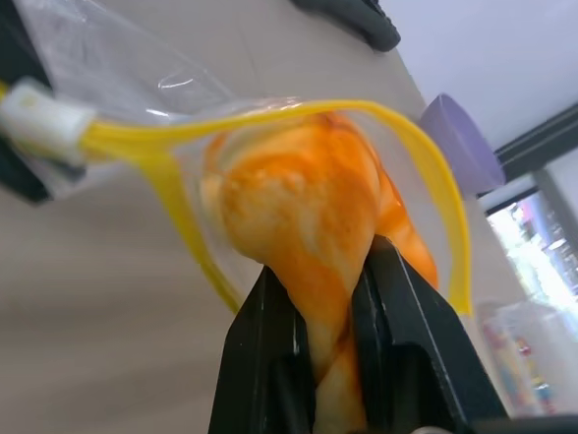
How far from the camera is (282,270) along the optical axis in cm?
6.3

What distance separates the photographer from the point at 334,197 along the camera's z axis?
0.204 feet

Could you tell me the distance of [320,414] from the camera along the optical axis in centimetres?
6.1

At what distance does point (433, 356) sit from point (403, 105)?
48.7 centimetres

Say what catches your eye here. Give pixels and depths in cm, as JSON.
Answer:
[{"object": "orange snack", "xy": [305, 212], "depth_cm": 6.1}]

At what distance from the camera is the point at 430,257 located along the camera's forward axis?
0.099 metres

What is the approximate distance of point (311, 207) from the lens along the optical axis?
0.200 feet

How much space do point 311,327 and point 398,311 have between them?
14 mm

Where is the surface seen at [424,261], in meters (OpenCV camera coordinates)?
(0.032, 0.010, 0.091)

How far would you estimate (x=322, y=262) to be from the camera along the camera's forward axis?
6.2 cm

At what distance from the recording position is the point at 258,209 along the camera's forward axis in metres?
0.061

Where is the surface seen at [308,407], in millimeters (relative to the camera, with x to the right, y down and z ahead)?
(3, 29, 59)

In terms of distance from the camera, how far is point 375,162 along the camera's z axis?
0.075m

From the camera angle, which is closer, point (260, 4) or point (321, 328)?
point (321, 328)

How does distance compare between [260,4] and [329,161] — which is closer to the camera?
[329,161]

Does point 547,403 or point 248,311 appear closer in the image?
point 248,311
